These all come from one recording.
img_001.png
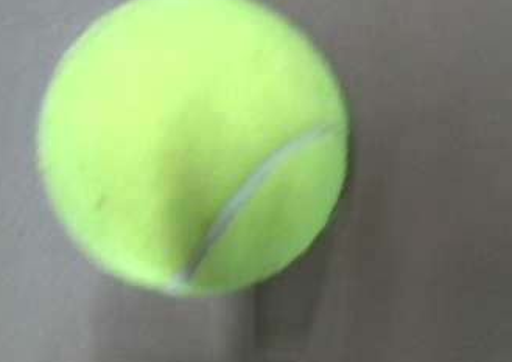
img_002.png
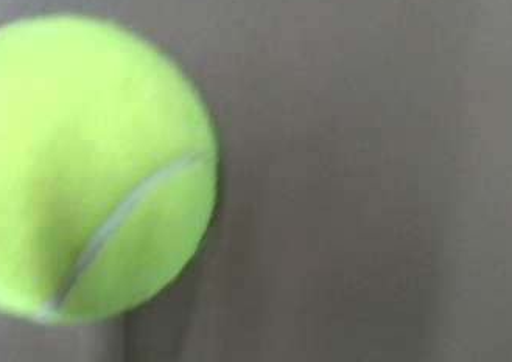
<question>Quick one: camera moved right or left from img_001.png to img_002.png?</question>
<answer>right</answer>
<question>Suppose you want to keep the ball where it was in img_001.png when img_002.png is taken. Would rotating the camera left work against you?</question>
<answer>no</answer>
